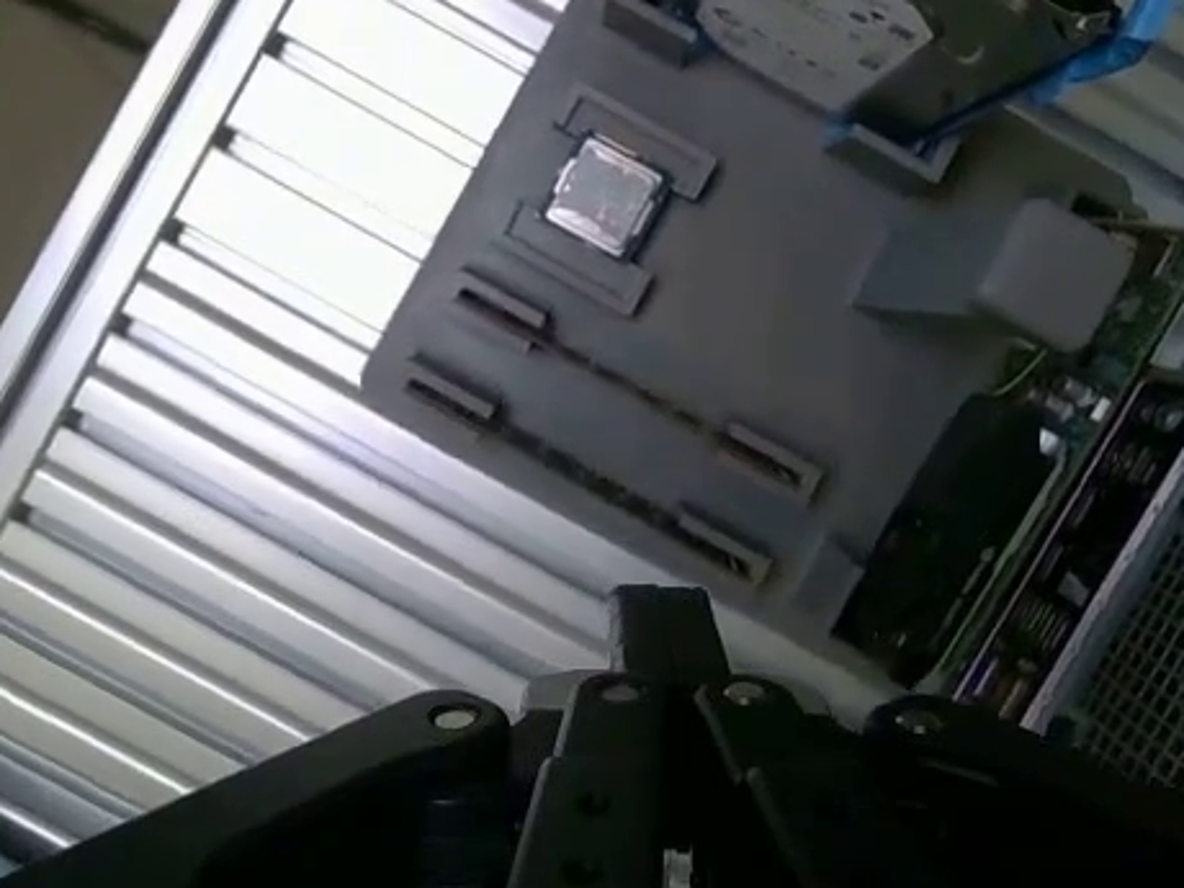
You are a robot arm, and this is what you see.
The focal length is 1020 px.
Give your best guess for how wide the small square silver processor chip is. Answer in centimetres. Answer: 3.5
How far from the camera would you say the small square silver processor chip is? Answer in centimetres. Answer: 35.6
